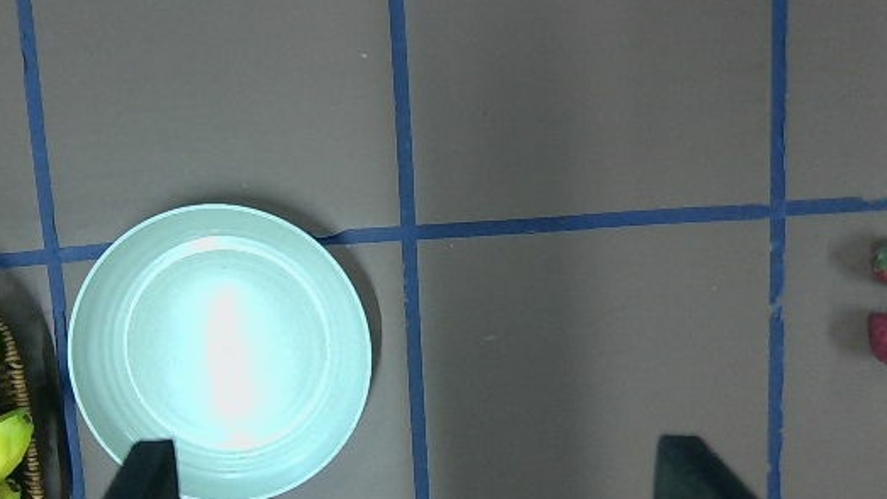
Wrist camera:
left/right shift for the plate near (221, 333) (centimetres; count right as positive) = -11.1
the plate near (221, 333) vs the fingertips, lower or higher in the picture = higher
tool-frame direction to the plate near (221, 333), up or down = down
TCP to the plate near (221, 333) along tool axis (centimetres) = 35.7
